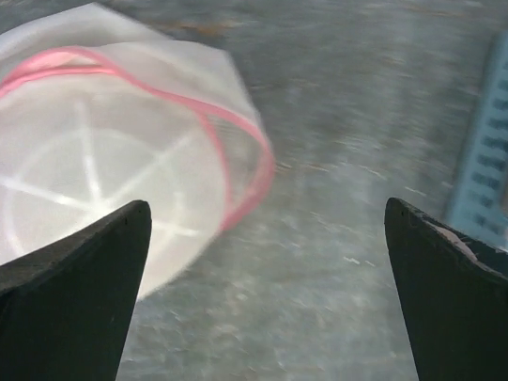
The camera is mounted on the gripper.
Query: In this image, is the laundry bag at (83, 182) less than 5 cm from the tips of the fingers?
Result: No
